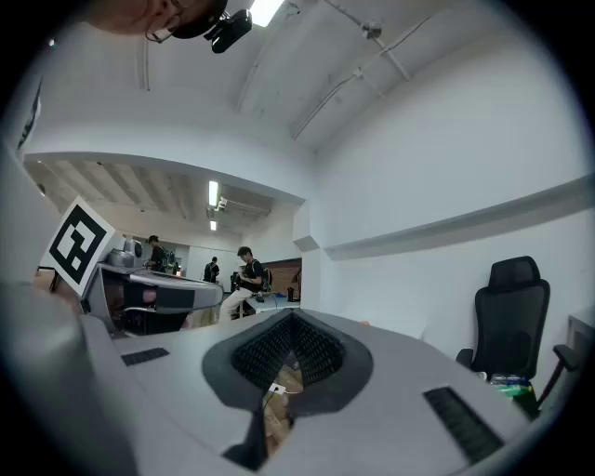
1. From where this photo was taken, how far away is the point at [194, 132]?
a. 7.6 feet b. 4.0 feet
b
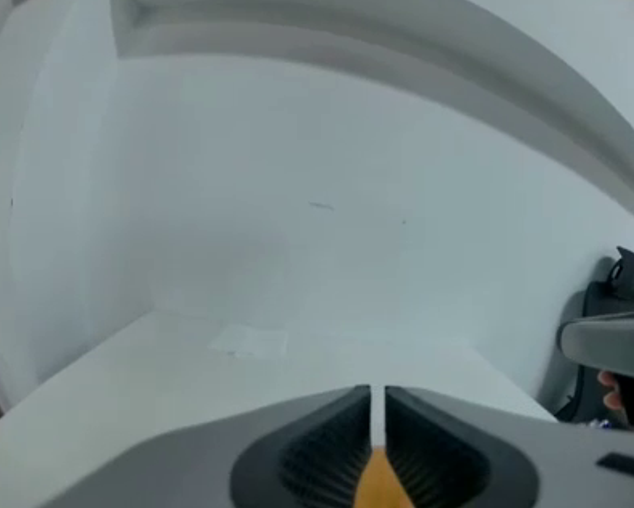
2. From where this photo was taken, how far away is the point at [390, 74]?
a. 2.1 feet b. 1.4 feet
b
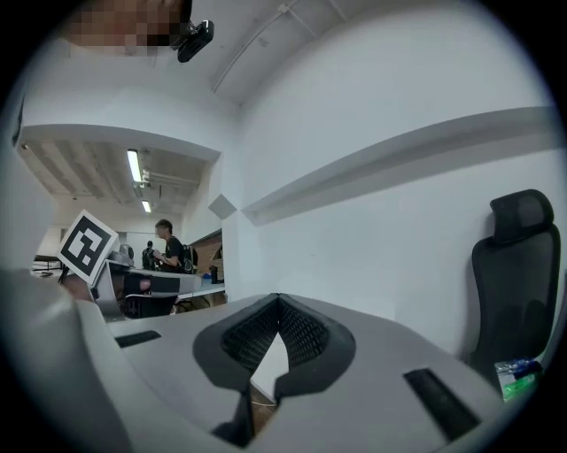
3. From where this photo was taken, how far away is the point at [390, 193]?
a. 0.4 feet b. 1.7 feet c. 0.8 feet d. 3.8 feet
b
